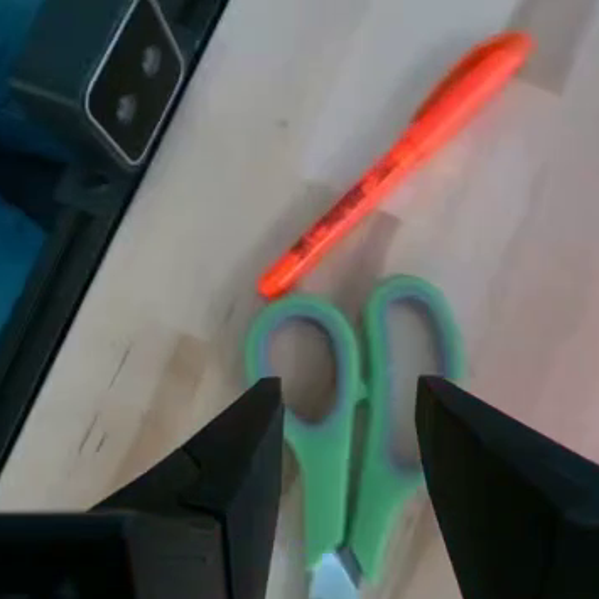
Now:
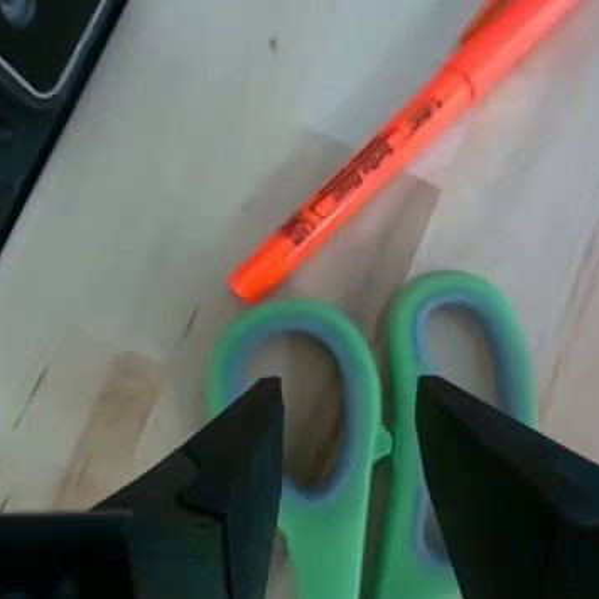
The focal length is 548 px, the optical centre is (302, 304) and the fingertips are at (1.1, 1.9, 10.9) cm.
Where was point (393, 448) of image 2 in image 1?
[368, 393]
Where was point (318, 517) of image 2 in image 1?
[316, 440]
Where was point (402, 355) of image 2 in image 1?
[373, 331]
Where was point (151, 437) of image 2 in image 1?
[202, 392]
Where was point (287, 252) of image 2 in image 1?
[295, 264]
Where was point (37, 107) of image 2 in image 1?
[130, 170]
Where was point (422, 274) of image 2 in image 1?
[386, 277]
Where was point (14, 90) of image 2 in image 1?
[118, 160]
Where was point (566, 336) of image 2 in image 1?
[485, 319]
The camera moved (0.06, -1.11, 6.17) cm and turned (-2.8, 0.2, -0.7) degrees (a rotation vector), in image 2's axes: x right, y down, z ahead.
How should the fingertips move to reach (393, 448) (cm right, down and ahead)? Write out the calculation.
Match in image 1: (368, 393)
Lens distortion: small
Without the rotation = (368, 393) rotated by (2.8, -0.2, 0.7) degrees = (365, 366)
Parallax in y = 366 - 448 = -82 px
Pixels from centre = 366 - 304 = 62 px
Depth = (focal length * move down - pixels from centre * move ahead) / parallax = (548 * (-1.11) - 62 * 6.17) / (-82) = (-608.28 - 382.54) / (-82) = -990.82 / (-82) = 12.1 cm
Right of the camera = (x - centre x) * depth / focal length = (393 - 302) * 12.1 / 548 = 2.0 cm
Down from the camera = (y - centre y) * depth / focal length = (448 - 304) * 12.1 / 548 = 3.2 cm
Offset = (right, down, depth) - fingertips = (2.0, 3.2, 12.1) - (1.1, 1.9, 10.9) = (0.9, 1.3, 1.2) cm
Between the fingers? maybe
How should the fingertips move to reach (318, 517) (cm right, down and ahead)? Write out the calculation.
Match in image 1: (316, 440)
Lens distortion: small
Without the rotation = (316, 440) rotated by (2.8, -0.2, 0.7) degrees = (312, 412)
Parallax in y = 412 - 517 = -105 px
Pixels from centre = 412 - 304 = 108 px
Depth = (focal length * move down - pixels from centre * move ahead) / parallax = (548 * (-1.11) - 108 * 6.17) / (-105) = (-608.28 - 666.36) / (-105) = -1274.64 / (-105) = 12.1 cm
Right of the camera = (x - centre x) * depth / focal length = (318 - 302) * 12.1 / 548 = 0.4 cm
Down from the camera = (y - centre y) * depth / focal length = (517 - 304) * 12.1 / 548 = 4.7 cm
Offset = (right, down, depth) - fingertips = (0.4, 4.7, 12.1) - (1.1, 1.9, 10.9) = (-0.7, 2.8, 1.2) cm
Between the fingers? no
